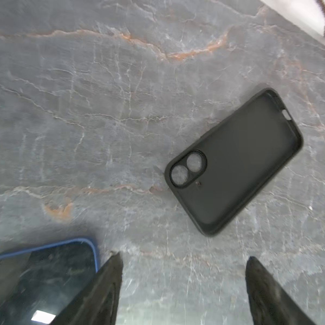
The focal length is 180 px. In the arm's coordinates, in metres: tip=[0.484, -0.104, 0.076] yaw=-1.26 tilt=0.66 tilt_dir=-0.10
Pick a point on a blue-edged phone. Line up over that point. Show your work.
Blue-edged phone: pixel (36, 281)
Where the gripper would land: (160, 234)
Gap right in the picture ≈ -0.085 m
Gap up in the picture ≈ -0.021 m
Picture right, in the arm's axes = (cos(yaw), sin(yaw)) = (cos(-1.26), sin(-1.26)) = (0.306, -0.952)
Picture up, in the arm's axes = (-sin(yaw), cos(yaw)) = (0.952, 0.306)
Move = gap right × picture right + gap up × picture up = -0.085 × (0.306, -0.952) + (-0.021) × (0.952, 0.306) = (-0.046, 0.074) m
New position = tip + move = (0.484, -0.104) + (-0.046, 0.074) = (0.438, -0.030) m
Length of the move = √((-0.046)² + 0.074²) = 0.087 m
Lined up before the move (within 0.02 m)? 0.087 ≥ 0.02, so no
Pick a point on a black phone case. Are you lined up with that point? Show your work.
Black phone case: pixel (233, 163)
Where the gripper would land: (160, 234)
Gap right in the picture ≈ 0.071 m
Gap up in the picture ≈ 0.058 m
Picture right, in the arm's axes = (cos(yaw), sin(yaw)) = (cos(-1.26), sin(-1.26)) = (0.306, -0.952)
Picture up, in the arm's axes = (-sin(yaw), cos(yaw)) = (0.952, 0.306)
Move = gap right × picture right + gap up × picture up = 0.071 × (0.306, -0.952) + 0.058 × (0.952, 0.306) = (0.077, -0.050) m
New position = tip + move = (0.484, -0.104) + (0.077, -0.050) = (0.561, -0.154) m
Length of the move = √(0.077² + (-0.050)²) = 0.092 m
Lined up (within 0.02 m)? 0.092 ≥ 0.02, so no
